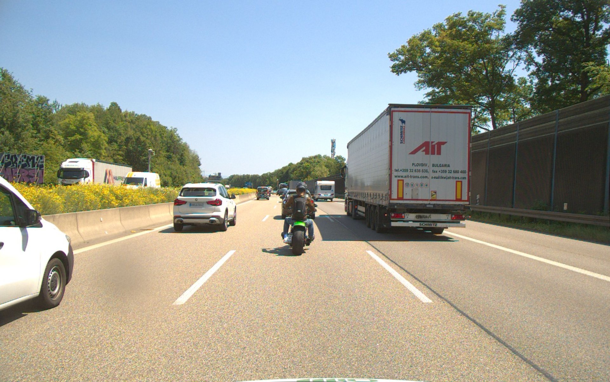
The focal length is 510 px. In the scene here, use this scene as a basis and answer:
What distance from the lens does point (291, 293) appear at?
761 cm

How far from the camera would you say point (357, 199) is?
26368 mm

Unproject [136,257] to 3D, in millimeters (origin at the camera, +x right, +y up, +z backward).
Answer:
(-3886, -1469, -11474)

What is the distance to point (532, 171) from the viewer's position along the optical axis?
25.4 metres

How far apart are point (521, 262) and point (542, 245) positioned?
4.16 meters

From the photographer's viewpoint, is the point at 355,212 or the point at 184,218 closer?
the point at 184,218

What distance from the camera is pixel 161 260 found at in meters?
11.1

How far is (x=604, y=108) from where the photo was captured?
777 inches

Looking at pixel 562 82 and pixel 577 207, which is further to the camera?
pixel 562 82

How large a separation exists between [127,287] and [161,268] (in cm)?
193

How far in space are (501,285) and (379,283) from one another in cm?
200

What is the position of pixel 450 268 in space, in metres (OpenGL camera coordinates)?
(2.74, -1.51, -10.03)

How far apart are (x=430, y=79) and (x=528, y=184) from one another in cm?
2928

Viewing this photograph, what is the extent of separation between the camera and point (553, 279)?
8885 mm

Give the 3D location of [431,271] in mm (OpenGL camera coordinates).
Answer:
(2324, -1513, -9811)

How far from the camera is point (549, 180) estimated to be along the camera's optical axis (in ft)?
77.4

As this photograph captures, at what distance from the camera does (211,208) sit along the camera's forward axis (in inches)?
677

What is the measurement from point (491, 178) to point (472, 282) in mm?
23619

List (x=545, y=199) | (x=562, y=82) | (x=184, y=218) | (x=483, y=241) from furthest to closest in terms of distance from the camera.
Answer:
1. (x=562, y=82)
2. (x=545, y=199)
3. (x=184, y=218)
4. (x=483, y=241)

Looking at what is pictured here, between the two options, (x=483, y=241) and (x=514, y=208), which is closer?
(x=483, y=241)

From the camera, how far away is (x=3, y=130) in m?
67.3

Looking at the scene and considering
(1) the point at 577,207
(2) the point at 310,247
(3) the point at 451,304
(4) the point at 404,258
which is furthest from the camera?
(1) the point at 577,207

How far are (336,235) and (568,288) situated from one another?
9.62m
